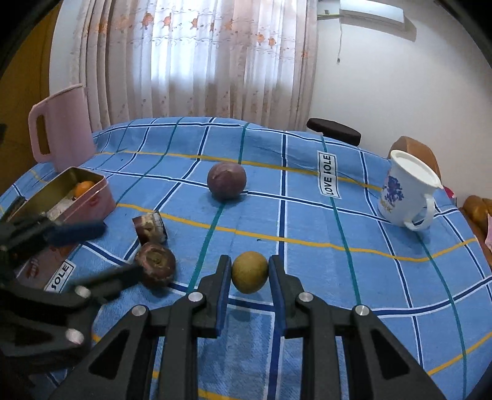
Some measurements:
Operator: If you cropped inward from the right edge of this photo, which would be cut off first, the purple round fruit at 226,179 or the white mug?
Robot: the white mug
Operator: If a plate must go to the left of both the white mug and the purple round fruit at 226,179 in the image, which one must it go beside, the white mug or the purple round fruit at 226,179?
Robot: the purple round fruit
